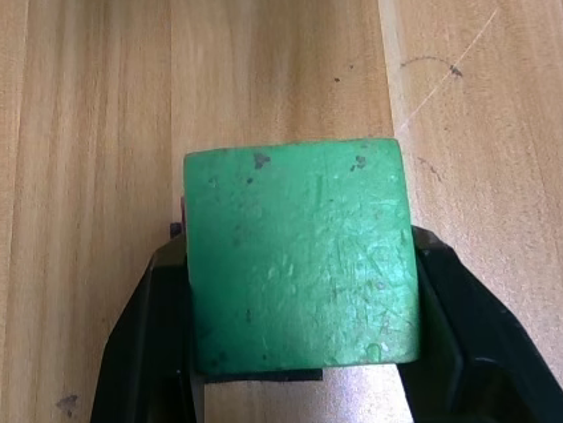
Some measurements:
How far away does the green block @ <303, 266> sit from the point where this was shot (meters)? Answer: about 0.100 m
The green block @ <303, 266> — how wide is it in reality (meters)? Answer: about 0.042 m
